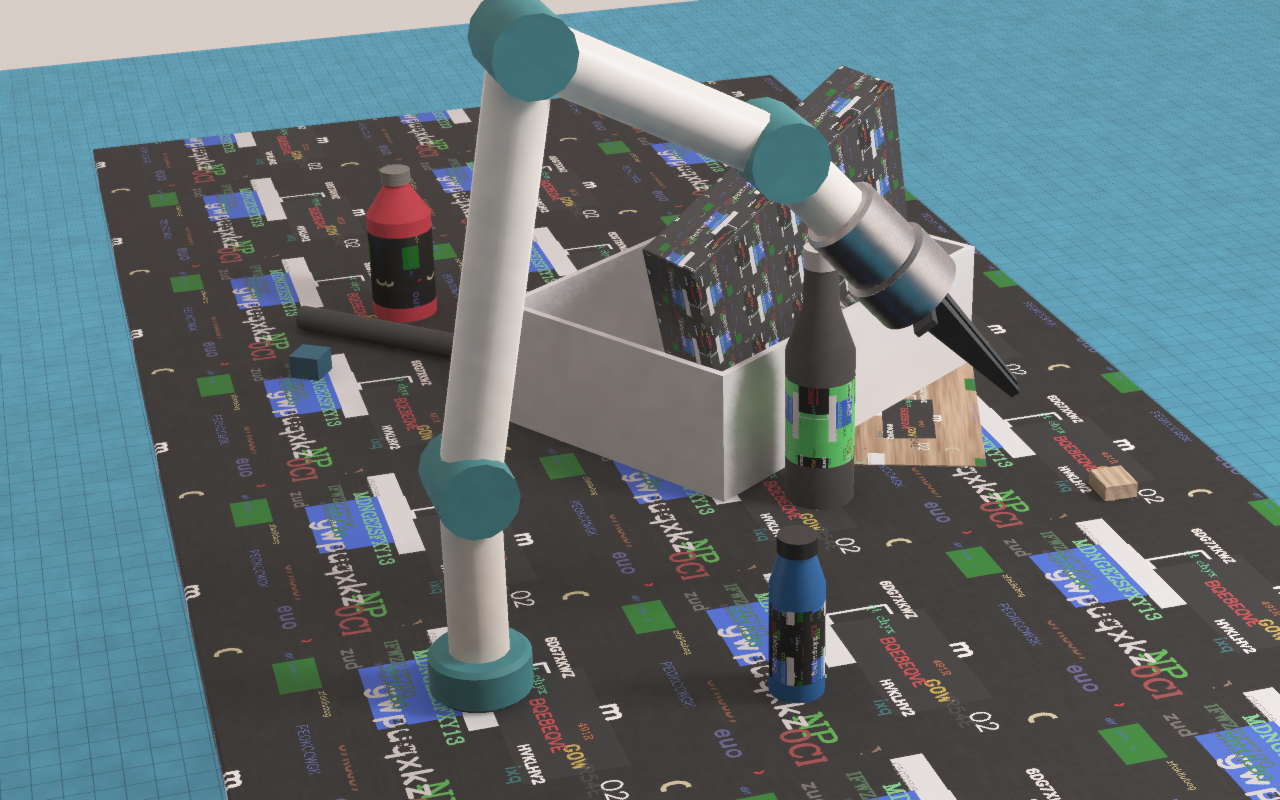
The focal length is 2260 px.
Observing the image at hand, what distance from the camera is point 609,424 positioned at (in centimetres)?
202.6

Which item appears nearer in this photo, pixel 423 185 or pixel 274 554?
pixel 274 554

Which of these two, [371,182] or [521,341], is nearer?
[521,341]

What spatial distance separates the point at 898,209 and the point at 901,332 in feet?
0.388

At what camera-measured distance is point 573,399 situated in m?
2.047

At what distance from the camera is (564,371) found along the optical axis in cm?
204.2

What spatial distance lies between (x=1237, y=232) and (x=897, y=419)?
298.4 centimetres

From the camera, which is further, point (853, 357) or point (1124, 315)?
point (1124, 315)

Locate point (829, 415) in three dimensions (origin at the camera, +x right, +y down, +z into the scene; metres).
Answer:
(0.160, 0.013, 1.908)

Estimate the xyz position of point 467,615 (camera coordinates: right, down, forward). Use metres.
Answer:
(-0.126, 0.157, 1.650)

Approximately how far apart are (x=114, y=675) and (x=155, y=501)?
1.830 feet

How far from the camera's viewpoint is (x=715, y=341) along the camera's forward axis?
6.463 ft

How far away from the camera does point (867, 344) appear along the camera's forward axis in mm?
2068

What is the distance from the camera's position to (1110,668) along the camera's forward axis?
67.12 inches

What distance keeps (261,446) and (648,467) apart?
14.36 inches

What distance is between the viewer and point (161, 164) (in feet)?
9.236

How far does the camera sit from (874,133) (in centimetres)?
204.0

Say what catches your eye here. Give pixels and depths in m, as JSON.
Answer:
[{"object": "bottle", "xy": [796, 618], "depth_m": 1.641}]
